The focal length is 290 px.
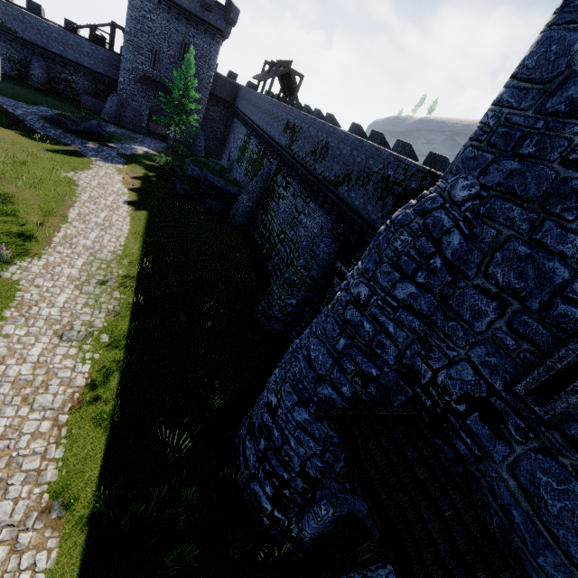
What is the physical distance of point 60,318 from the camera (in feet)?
35.9

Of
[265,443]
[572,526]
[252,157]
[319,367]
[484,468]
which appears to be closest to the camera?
[572,526]

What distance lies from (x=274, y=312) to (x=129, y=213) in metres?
12.6

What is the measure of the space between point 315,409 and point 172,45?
43.9 meters

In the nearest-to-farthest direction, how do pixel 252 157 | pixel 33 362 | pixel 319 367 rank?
pixel 319 367 < pixel 33 362 < pixel 252 157

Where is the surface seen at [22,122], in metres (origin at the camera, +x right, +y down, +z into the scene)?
(-21.57, -13.47, 23.36)

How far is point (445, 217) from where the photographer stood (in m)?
5.53

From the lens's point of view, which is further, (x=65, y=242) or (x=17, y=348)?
(x=65, y=242)

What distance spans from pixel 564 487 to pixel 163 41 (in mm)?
46689

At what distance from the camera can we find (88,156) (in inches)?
960

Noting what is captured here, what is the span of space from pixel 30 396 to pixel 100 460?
284 centimetres

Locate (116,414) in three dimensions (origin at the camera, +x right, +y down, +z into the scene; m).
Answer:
(-5.21, 3.81, 8.75)

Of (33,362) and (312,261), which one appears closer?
(33,362)

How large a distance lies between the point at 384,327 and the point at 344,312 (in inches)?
41.9

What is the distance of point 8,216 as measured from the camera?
45.5ft

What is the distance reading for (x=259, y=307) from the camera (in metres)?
15.9

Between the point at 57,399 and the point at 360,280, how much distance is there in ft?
31.1

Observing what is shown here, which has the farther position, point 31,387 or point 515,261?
point 31,387

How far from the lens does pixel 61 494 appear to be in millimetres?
6805

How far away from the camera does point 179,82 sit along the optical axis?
1148 inches

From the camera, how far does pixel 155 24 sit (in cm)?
3244

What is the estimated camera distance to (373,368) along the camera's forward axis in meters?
6.31

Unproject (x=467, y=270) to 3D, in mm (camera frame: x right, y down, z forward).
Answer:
(3240, -336, 5250)
